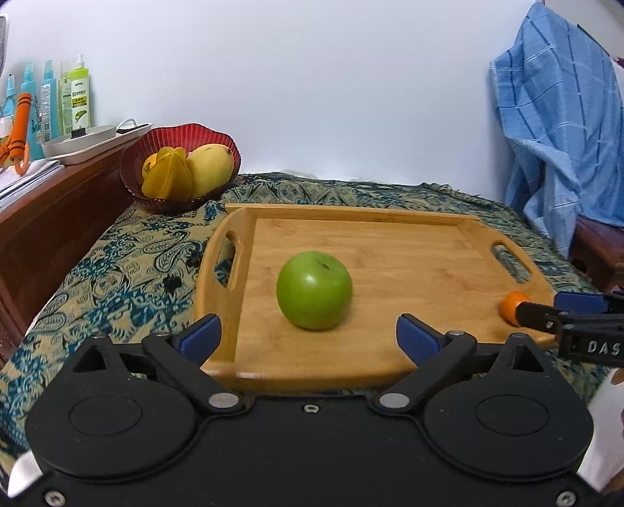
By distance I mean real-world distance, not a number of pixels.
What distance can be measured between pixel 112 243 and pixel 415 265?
1.329ft

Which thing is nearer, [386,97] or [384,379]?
[384,379]

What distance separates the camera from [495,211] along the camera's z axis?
0.56 metres

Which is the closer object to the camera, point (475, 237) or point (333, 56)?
point (475, 237)

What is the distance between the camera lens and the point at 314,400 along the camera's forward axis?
6.2cm

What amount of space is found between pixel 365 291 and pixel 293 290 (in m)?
0.10

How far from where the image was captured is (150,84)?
0.56m

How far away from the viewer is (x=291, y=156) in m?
0.69

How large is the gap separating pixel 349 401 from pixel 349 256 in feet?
0.89

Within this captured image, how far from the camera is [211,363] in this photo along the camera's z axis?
0.578 feet

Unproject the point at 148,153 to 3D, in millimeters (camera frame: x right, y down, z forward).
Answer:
(-316, -180, 484)

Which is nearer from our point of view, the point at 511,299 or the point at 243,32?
the point at 511,299

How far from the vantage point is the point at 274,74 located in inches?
23.09

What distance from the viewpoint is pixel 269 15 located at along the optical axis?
509 millimetres

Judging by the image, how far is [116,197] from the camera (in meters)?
0.46

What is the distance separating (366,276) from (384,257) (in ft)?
0.15

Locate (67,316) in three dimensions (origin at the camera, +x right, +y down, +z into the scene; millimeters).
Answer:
(-262, 77, 225)
